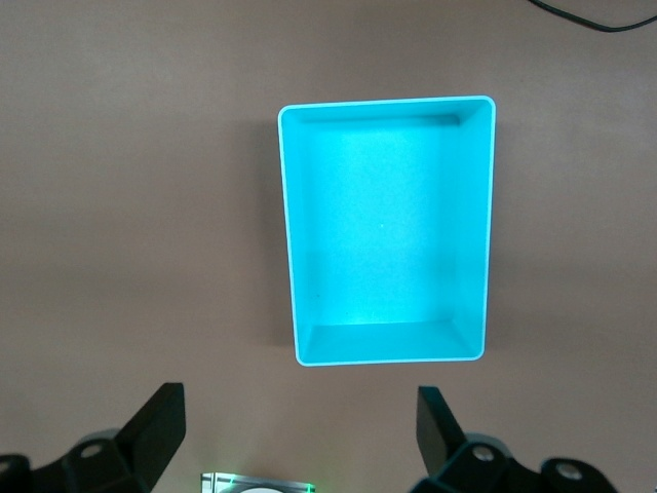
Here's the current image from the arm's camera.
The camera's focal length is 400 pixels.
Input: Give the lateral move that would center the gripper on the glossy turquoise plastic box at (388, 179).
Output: 9.5cm to the right.
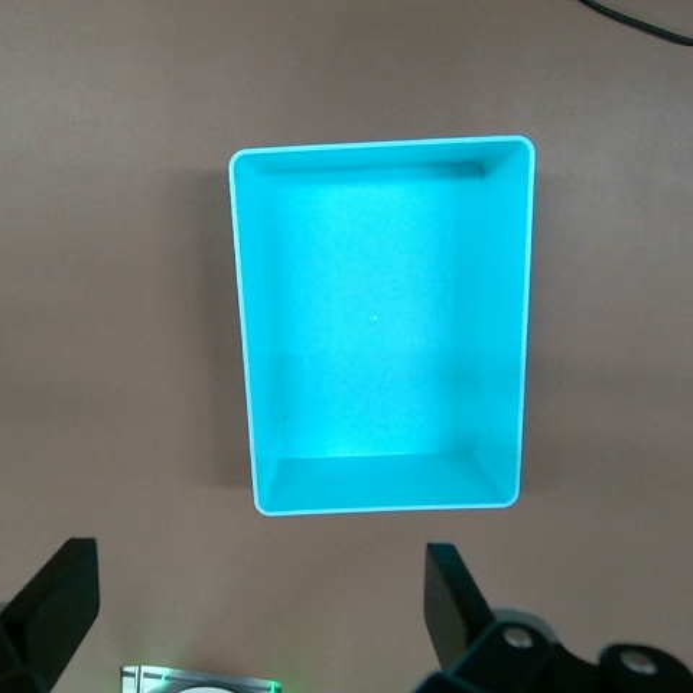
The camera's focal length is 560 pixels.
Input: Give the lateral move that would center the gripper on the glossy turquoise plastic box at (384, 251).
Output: 9.5cm to the right.
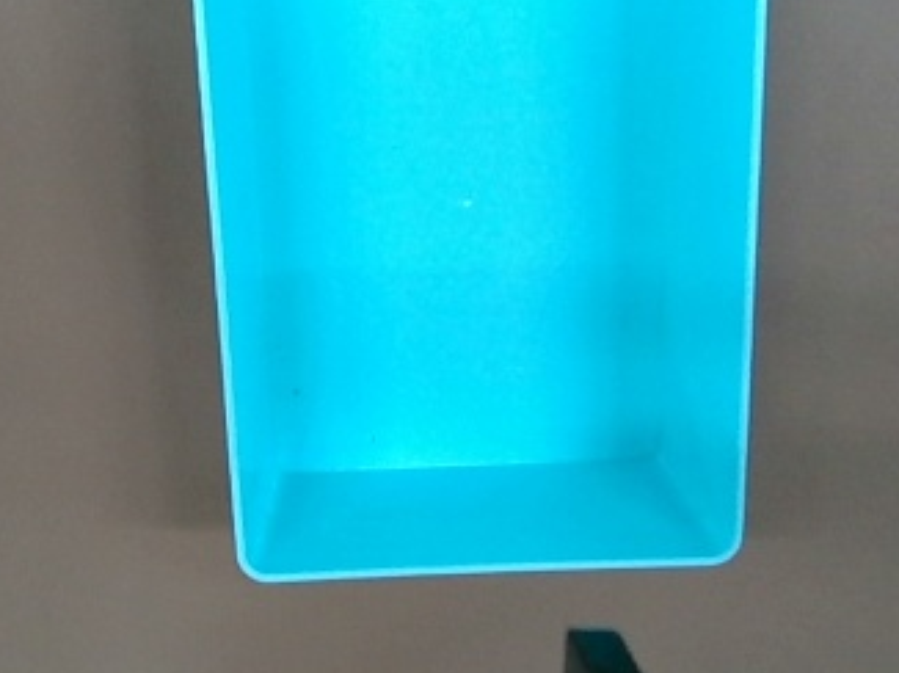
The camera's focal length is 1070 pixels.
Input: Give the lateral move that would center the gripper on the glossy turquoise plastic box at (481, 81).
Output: 9.2cm to the right.
